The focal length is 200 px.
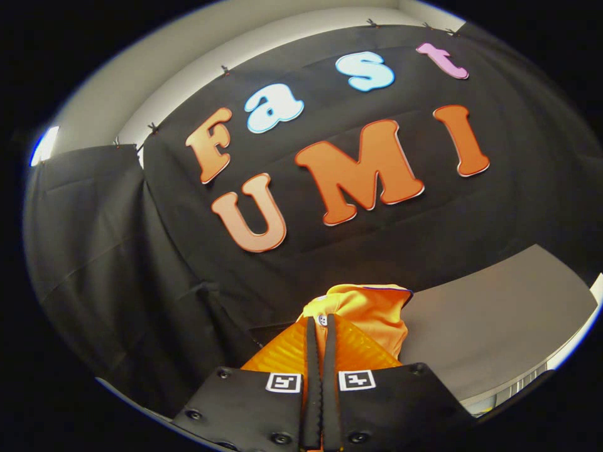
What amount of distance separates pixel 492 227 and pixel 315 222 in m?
0.722

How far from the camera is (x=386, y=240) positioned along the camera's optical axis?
2.203ft

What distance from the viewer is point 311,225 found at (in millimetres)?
728

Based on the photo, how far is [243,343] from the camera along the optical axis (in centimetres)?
87.8

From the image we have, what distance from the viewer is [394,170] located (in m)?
0.591

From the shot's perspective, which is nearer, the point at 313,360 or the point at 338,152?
the point at 313,360

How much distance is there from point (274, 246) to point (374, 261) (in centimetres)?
39.5

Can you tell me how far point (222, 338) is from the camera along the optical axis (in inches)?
32.42

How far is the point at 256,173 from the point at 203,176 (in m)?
0.280

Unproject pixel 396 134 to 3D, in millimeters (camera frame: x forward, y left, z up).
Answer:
(551, -304, 351)

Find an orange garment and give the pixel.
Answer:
(375, 314)

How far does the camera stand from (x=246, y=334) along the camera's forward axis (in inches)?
35.62

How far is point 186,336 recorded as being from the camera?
0.747 metres

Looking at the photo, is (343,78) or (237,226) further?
(237,226)

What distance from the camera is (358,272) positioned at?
2.423 ft

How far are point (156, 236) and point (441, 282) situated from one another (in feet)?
4.537

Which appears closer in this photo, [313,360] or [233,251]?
[313,360]

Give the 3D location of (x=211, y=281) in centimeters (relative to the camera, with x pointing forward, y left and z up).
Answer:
(90.5, 45.7, -31.3)
